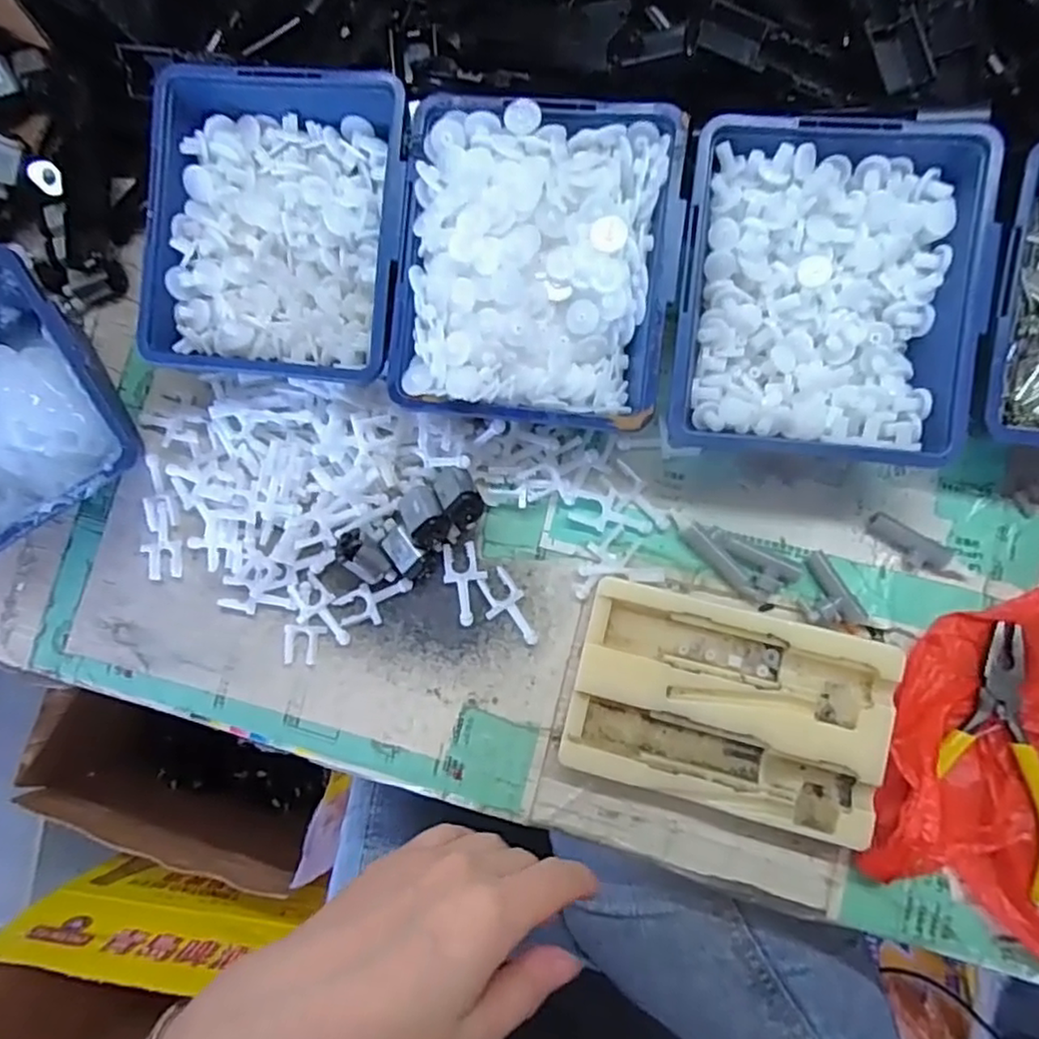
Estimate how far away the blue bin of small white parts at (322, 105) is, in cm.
31.8
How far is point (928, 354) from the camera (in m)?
0.260
